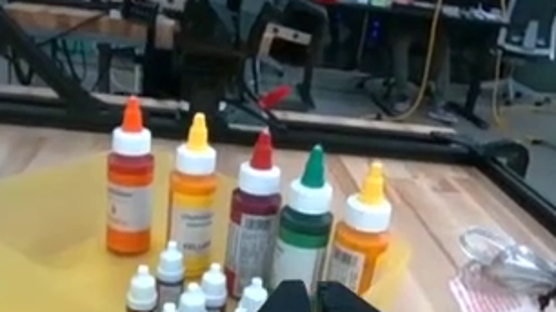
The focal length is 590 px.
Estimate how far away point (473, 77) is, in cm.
429.7
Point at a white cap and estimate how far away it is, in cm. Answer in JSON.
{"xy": [142, 289], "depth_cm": 35.0}
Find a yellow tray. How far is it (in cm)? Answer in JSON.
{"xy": [40, 280], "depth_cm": 30.9}
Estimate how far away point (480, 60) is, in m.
4.24
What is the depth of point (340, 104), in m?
3.99
